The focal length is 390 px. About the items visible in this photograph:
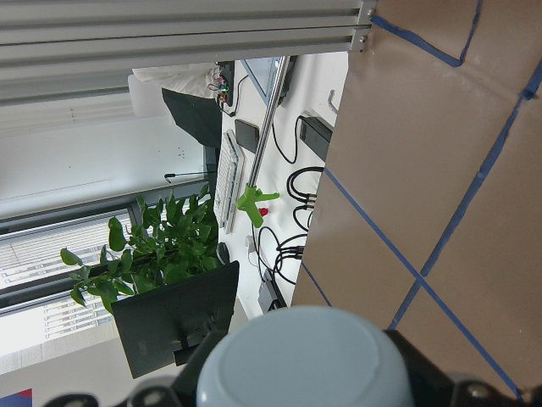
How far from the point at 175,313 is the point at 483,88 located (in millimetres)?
872

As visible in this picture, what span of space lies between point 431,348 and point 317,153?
0.39 m

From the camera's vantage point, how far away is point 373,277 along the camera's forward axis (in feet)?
1.94

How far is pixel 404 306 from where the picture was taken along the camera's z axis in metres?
0.54

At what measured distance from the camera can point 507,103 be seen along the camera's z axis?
0.35m

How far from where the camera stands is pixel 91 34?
0.34 metres

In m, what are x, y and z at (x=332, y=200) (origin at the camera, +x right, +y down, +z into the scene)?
(0.098, -0.005, 0.649)

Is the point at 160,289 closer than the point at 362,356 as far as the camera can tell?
No

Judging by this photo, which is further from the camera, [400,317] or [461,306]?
[400,317]

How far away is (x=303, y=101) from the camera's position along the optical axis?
799mm

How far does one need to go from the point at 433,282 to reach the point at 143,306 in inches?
27.07

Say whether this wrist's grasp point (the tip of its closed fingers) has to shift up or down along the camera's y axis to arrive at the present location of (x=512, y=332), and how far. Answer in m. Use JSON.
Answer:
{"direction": "down", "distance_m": 0.072}

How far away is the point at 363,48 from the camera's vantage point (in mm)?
487

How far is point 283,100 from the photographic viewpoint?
2.888 feet

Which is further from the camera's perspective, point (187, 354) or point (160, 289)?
point (187, 354)

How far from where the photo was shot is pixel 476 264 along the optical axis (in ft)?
1.36

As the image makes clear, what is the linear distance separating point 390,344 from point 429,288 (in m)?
0.40

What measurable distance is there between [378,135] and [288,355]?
0.43 m

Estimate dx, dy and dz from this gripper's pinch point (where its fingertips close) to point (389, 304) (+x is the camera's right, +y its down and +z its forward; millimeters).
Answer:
(157, 90, 413)

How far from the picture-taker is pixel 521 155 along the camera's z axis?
345 millimetres

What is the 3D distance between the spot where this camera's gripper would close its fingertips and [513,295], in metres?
0.32

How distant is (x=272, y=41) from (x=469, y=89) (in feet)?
0.67

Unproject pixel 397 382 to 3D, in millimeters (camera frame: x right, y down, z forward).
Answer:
(35, 50, 110)

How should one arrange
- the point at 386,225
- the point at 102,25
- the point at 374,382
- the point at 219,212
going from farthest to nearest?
the point at 219,212
the point at 386,225
the point at 102,25
the point at 374,382

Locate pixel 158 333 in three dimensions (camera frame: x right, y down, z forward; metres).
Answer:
(-0.302, 0.345, 1.044)

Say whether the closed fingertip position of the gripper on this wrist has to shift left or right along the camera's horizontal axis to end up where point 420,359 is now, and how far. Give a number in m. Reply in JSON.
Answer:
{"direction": "right", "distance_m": 0.035}

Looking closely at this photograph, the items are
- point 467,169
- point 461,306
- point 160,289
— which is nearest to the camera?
point 467,169
